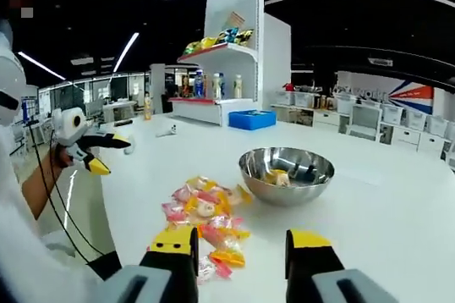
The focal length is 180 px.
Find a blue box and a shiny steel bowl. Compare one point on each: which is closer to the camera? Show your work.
Blue box: at (243, 119), depth ≈ 103.8 cm
Shiny steel bowl: at (309, 170), depth ≈ 38.2 cm
Comparison: 38.2 < 103.8
Answer: shiny steel bowl
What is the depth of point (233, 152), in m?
0.680
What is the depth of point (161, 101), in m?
6.621
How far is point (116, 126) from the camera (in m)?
1.176
